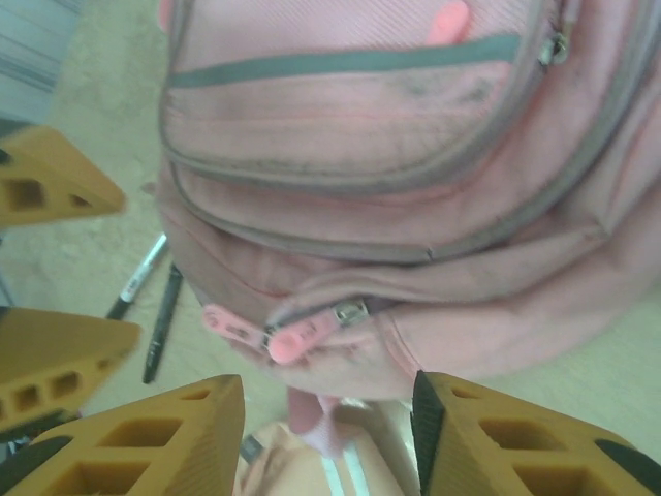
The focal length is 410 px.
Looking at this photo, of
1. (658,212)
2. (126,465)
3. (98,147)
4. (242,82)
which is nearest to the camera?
(126,465)

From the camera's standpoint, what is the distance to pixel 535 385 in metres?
0.175

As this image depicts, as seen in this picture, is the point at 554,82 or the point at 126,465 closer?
the point at 126,465

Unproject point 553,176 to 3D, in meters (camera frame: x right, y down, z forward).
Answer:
(0.078, -0.024, 0.140)

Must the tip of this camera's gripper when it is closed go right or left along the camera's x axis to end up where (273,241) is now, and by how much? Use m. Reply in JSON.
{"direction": "left", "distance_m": 0.027}

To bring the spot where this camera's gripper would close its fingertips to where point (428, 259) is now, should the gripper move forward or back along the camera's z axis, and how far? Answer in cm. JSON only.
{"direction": "forward", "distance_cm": 5.9}

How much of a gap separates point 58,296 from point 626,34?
51.9 centimetres

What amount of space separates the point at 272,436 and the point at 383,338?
10.8cm

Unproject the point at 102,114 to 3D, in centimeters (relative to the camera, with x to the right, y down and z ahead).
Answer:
(-24.7, -14.4, 44.2)

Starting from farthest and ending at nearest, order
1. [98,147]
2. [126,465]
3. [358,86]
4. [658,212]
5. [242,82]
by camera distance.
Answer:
[98,147] > [242,82] > [358,86] > [658,212] > [126,465]

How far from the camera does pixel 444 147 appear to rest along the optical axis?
148 mm

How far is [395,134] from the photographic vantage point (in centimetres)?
15.6

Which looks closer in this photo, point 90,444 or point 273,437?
point 90,444

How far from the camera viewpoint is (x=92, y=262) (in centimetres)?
41.1

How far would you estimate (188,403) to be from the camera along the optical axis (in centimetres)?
7.5

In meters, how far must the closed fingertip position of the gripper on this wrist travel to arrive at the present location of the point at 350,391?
0.076

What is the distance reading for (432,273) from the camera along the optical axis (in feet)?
0.494

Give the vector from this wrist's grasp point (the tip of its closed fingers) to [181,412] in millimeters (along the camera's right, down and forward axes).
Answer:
(-27, -4, -22)

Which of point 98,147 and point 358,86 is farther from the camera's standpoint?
point 98,147

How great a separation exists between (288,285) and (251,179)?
0.174 ft

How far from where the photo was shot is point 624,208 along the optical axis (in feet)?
0.438

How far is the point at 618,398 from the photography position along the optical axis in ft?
0.521

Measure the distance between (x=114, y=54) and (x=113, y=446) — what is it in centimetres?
49.7

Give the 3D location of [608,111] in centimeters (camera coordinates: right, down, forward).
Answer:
(9.4, -4.5, 13.5)

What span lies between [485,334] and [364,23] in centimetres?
13.3

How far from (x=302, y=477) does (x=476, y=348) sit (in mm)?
123

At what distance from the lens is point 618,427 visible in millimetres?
158
